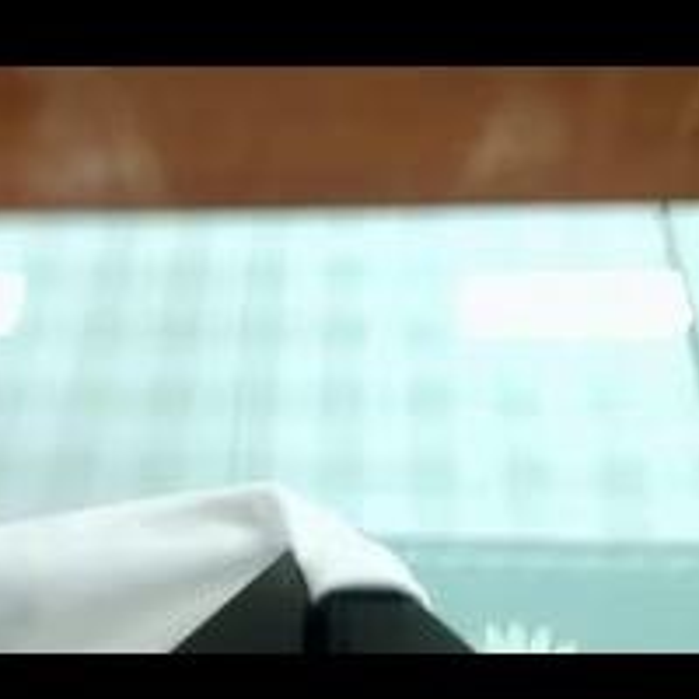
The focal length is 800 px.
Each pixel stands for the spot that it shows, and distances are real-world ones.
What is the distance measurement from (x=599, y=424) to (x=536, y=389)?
0.204ft

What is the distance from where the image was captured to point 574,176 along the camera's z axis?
0.884m

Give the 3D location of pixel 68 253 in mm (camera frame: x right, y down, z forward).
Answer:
(-297, -102, 842)

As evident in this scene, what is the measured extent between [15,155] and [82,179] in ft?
0.310

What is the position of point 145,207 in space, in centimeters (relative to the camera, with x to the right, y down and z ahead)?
(-22.3, -15.4, 87.5)

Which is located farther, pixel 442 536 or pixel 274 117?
pixel 274 117

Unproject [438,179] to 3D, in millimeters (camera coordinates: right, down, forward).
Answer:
(96, -183, 887)

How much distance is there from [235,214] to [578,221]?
0.358m

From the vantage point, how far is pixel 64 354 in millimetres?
771

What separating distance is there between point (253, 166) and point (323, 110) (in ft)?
0.380

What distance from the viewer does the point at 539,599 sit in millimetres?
623

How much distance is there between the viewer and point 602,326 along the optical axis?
77.3 cm

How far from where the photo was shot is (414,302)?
2.617 feet

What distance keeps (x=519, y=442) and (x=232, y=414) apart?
0.257 meters

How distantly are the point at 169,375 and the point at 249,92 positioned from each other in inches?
15.79

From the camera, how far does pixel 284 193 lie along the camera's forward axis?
0.882 meters

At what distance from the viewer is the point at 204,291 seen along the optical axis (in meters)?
0.811

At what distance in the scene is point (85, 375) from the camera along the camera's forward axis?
0.756 metres

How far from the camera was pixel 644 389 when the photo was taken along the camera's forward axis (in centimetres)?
73.3

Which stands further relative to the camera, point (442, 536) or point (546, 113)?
point (546, 113)
